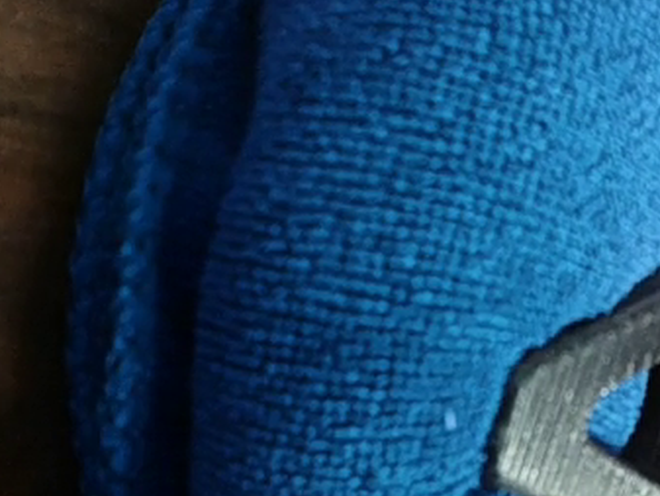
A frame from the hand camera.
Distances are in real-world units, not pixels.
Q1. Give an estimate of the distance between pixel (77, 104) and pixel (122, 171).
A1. roughly 1.3 cm

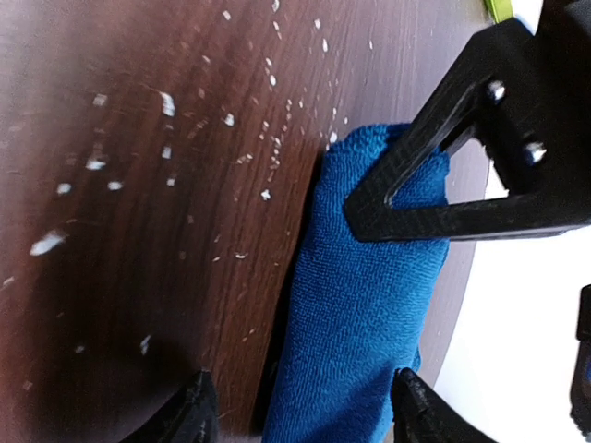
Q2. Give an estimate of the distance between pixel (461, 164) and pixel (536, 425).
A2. roughly 52.0 cm

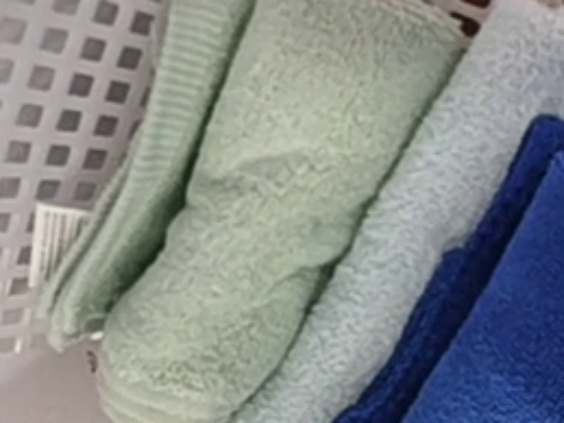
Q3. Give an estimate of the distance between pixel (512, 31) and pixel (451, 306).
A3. roughly 6.4 cm

